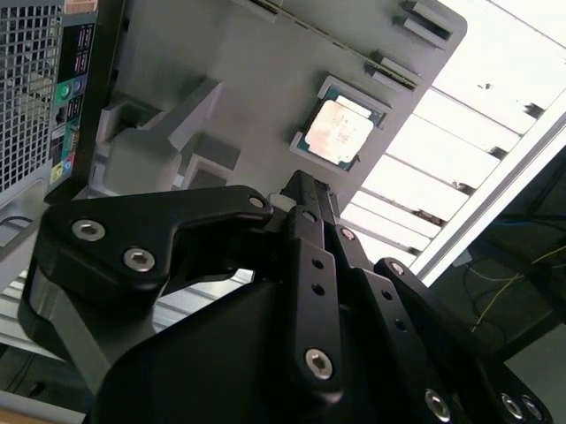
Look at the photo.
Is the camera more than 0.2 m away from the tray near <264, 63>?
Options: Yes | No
Yes
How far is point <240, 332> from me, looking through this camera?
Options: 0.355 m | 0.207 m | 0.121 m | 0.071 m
0.071 m
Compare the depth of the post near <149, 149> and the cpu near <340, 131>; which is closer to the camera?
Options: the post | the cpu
the post
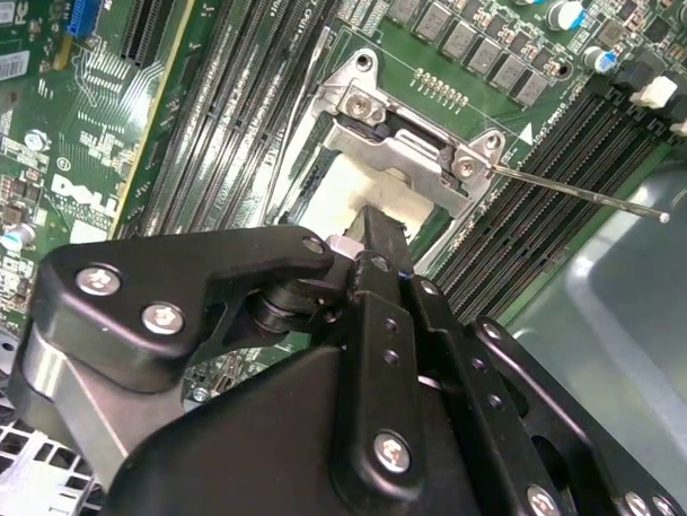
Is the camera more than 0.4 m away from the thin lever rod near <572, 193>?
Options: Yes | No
No
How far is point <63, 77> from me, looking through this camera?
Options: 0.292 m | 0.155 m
0.155 m
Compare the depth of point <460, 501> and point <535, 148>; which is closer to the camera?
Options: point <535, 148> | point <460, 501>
point <460, 501>
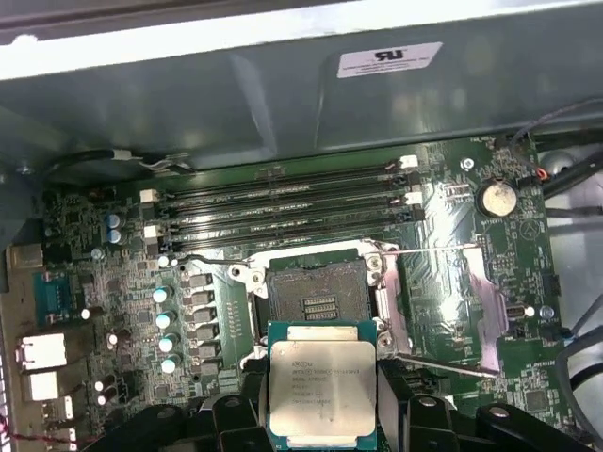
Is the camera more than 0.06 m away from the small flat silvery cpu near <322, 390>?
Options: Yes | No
Yes
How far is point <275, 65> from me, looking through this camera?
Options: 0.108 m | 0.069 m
0.108 m
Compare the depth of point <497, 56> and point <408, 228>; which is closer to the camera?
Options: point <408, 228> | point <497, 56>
point <497, 56>
